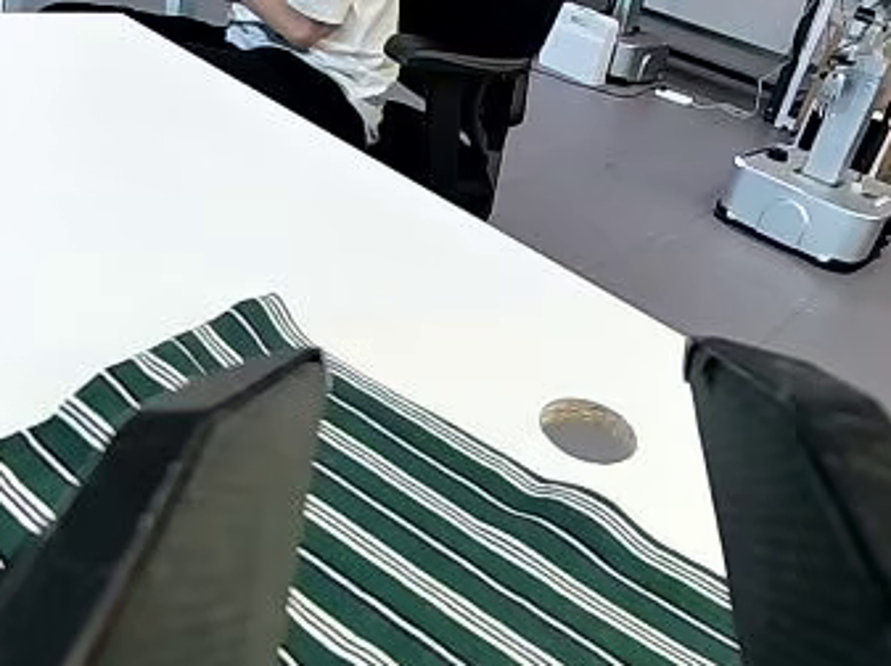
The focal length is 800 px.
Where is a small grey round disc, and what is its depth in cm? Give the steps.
Pixel: (585, 429)
Edge pixels: (541, 412), (636, 450)
Apparent size = √((636 - 541)² + (450 - 412)²) = 102 px
True size ≈ 5.0 cm
Depth = focal length · true size / apparent size = 800 · 5.0 / 102 = 39.2 cm
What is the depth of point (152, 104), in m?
0.614
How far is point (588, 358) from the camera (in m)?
0.454
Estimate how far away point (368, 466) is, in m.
0.338
